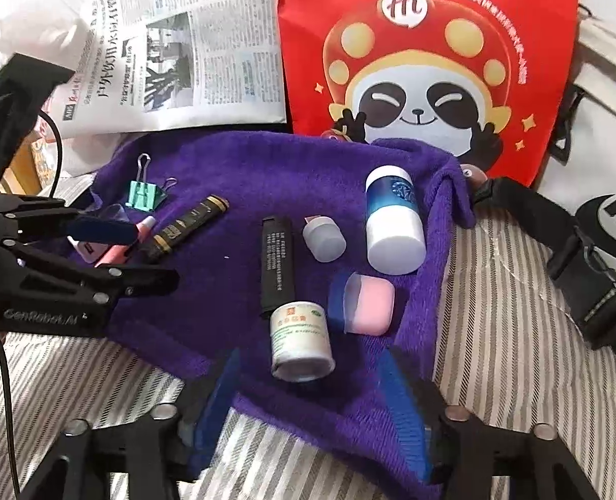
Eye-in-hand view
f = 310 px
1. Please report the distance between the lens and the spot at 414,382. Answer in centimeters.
8.4 cm
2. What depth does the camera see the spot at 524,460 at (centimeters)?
5.1 cm
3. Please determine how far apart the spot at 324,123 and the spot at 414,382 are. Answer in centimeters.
23.0 cm
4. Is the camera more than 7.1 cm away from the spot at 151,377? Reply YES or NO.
YES
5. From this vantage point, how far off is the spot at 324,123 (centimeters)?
25.7 cm
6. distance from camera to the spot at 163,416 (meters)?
0.067 m
